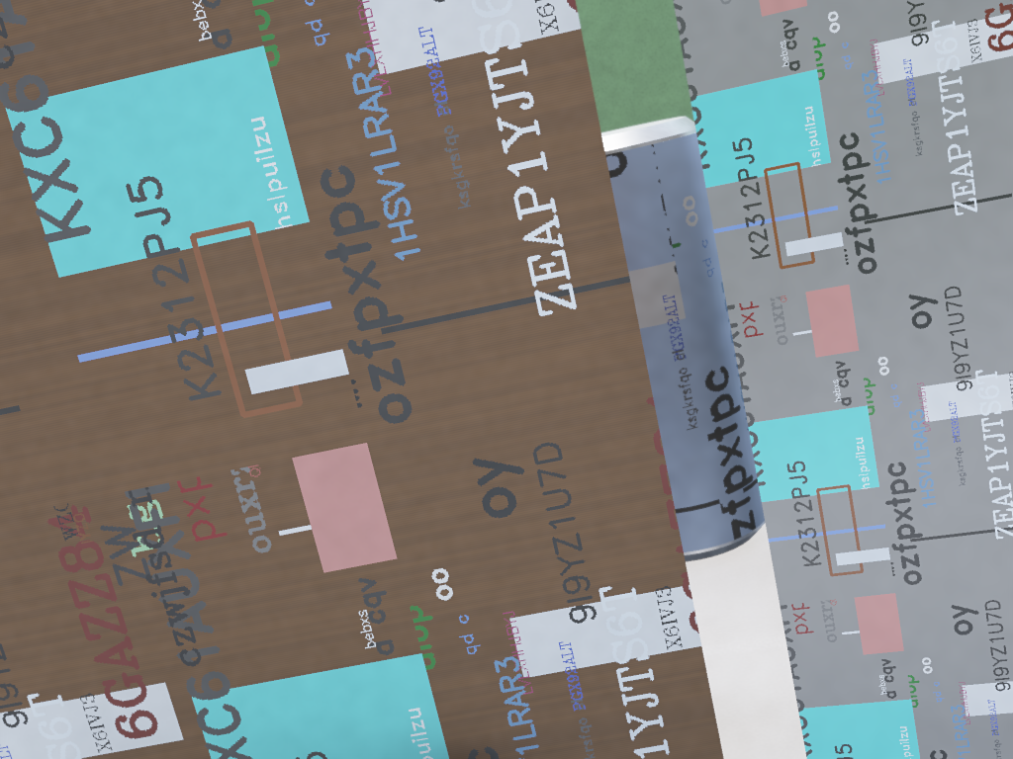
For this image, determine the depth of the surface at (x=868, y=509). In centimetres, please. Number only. 18.4
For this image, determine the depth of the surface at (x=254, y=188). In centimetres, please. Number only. 19.1
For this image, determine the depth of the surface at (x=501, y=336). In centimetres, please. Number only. 19.5
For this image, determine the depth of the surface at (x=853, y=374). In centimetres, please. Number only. 17.8
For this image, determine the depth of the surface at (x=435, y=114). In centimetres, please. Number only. 18.7
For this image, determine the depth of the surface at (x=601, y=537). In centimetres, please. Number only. 20.4
